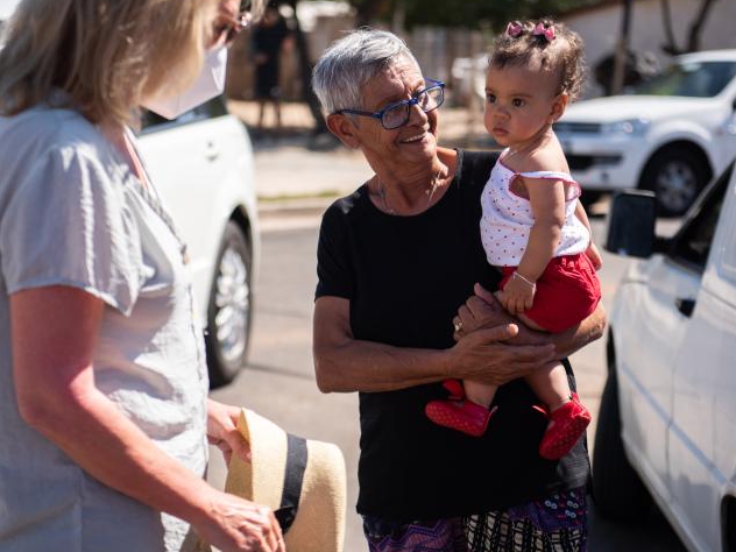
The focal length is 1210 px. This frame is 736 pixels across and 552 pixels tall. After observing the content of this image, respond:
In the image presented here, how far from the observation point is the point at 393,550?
259 cm

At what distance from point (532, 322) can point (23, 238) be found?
1136 millimetres

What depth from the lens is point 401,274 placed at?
2.47 metres

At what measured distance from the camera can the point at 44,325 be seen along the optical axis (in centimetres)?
167

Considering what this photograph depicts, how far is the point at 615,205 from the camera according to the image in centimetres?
410

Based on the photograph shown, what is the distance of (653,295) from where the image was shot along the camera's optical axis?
13.7ft

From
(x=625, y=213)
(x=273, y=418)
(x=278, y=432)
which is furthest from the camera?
(x=273, y=418)

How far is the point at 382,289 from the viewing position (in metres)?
2.48

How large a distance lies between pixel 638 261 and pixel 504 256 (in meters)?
2.43

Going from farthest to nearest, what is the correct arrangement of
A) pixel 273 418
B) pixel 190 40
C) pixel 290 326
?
pixel 290 326 > pixel 273 418 > pixel 190 40

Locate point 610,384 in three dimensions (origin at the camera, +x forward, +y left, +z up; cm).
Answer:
(457, -91, -41)

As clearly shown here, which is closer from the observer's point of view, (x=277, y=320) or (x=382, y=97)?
(x=382, y=97)

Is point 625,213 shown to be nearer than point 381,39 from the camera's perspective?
No

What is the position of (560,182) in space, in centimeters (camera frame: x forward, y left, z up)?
(240, -38, 19)

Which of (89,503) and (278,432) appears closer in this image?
(89,503)

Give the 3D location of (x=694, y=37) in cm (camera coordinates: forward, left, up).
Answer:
(2259, -608, 443)

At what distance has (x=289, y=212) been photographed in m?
12.4

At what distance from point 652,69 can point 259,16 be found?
21.2 m

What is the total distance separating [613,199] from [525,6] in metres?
34.7

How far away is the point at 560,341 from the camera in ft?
8.16

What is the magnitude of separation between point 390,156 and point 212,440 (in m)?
0.68

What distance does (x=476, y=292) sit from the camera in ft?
7.95

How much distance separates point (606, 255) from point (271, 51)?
11578 mm
